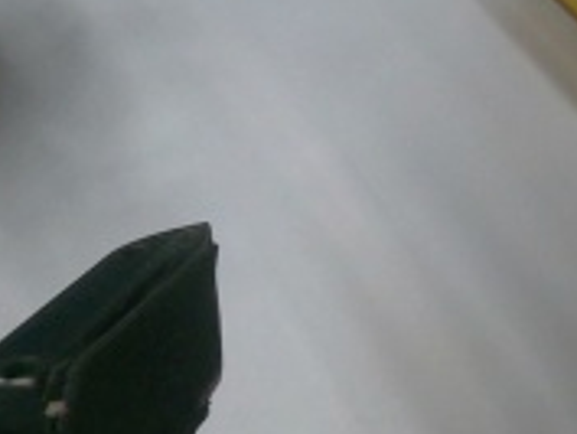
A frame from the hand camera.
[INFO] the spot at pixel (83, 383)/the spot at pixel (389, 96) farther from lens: the spot at pixel (389, 96)
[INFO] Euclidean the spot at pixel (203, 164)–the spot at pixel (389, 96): 84 millimetres
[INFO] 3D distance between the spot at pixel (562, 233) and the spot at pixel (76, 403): 230 millimetres
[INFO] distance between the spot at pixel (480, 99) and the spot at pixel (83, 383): 260 millimetres
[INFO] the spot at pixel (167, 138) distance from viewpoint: 321 millimetres
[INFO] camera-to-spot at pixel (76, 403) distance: 67 millimetres
